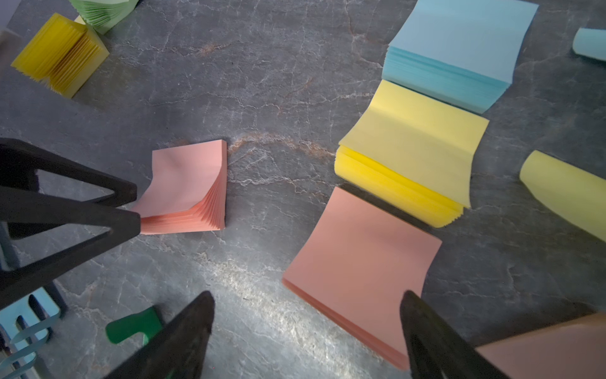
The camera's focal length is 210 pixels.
The salmon page at x=551, y=351 is the target. How far do I shift sideways and vertically to align, in centimeters?
=> right: 14.2 / down: 4.8
What is the projected distance from the fingertips to the salmon page at x=551, y=351 along the approach direction, in centimeters?
=> 0.8
